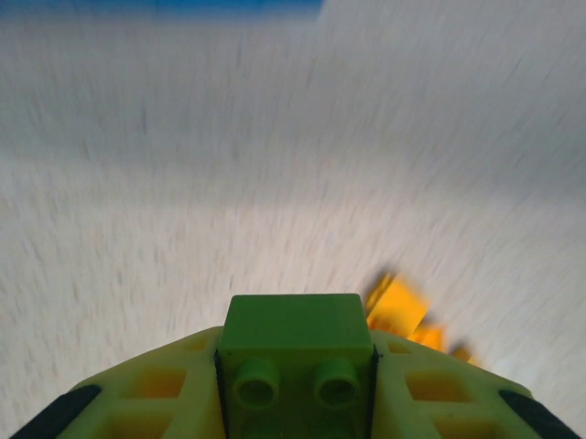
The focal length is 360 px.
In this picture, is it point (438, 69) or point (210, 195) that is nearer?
point (210, 195)

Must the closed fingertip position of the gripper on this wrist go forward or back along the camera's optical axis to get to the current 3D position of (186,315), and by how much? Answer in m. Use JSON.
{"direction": "forward", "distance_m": 0.151}

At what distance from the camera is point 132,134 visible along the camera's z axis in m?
0.240

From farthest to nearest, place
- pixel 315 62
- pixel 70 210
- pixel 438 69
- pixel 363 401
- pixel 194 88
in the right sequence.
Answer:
pixel 438 69 → pixel 315 62 → pixel 194 88 → pixel 70 210 → pixel 363 401

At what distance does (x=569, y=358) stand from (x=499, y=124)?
0.225 metres

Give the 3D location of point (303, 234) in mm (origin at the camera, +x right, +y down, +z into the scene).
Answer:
(8, 12, 267)

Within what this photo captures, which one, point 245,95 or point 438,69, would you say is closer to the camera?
point 245,95

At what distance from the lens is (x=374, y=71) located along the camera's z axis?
28.8cm

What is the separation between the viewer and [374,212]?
0.927ft

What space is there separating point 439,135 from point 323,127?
10.4cm

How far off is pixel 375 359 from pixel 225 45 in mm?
250

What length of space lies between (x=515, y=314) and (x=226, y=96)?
30.5 centimetres

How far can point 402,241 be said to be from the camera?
287 millimetres

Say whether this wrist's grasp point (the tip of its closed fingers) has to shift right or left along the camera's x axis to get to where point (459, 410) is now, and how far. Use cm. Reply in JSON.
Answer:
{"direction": "right", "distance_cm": 2.5}

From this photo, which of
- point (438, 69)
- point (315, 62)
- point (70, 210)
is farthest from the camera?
point (438, 69)

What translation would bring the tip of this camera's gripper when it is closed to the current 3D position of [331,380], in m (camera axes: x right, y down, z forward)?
(0.007, 0.000, -0.017)

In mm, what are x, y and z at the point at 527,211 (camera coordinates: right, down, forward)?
(213, -7, 320)

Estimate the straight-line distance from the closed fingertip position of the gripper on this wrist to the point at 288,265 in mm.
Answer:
170

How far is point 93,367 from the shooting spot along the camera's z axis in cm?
22.9

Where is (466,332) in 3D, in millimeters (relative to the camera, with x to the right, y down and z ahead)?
(147, 96, 299)

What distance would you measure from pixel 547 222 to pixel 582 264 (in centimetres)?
5.7

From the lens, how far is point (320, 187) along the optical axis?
0.272 metres

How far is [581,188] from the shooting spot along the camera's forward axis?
33.7cm

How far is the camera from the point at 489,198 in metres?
0.311

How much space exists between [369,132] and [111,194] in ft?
0.642

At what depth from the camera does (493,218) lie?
0.311 m

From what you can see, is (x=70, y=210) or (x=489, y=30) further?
(x=489, y=30)
